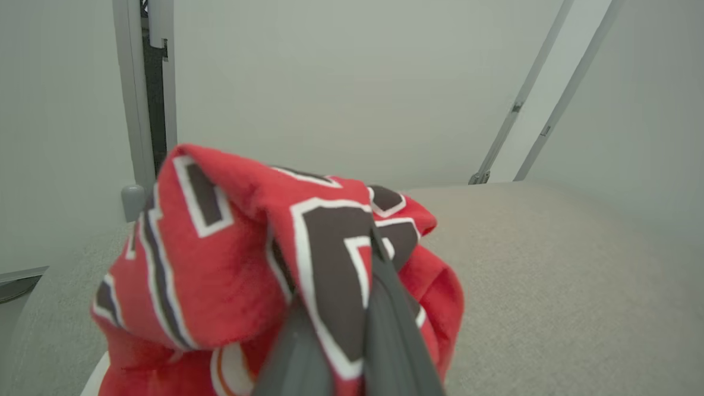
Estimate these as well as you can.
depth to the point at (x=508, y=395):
0.223 m
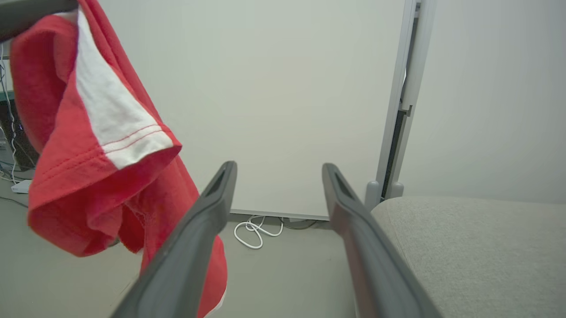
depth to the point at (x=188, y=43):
0.656 m
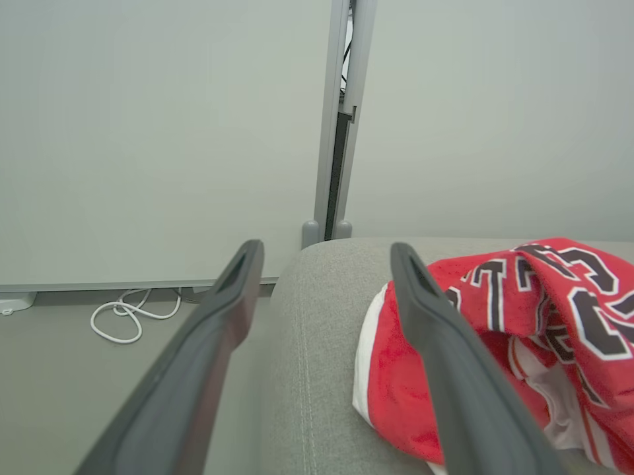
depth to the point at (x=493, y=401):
0.058 m
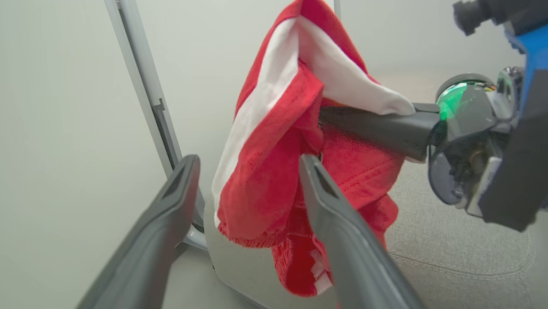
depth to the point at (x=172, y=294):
0.730 m
